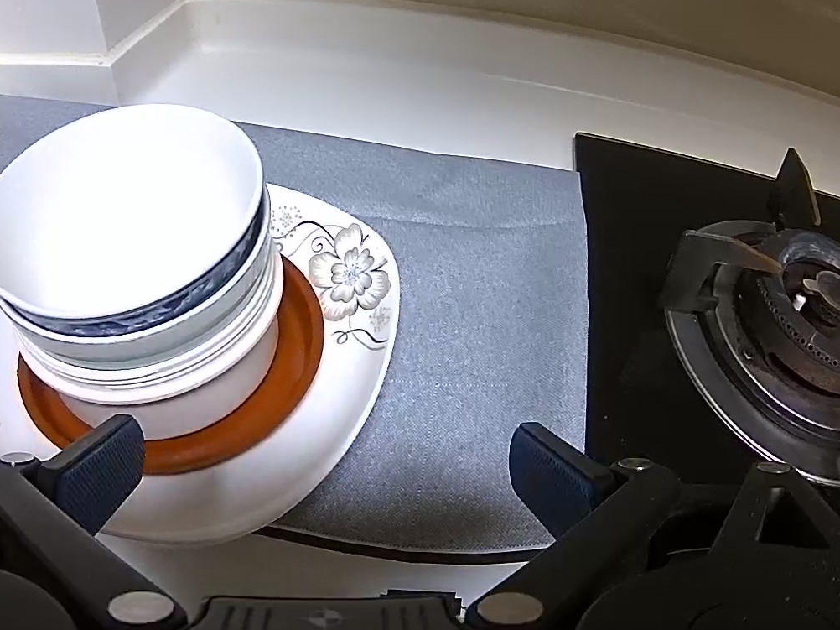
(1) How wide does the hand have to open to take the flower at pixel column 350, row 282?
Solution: Close to 3.2 centimeters.
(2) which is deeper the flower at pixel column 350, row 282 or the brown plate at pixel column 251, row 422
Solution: The flower lies farther out.
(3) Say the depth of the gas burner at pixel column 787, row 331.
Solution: 26.4 centimeters.
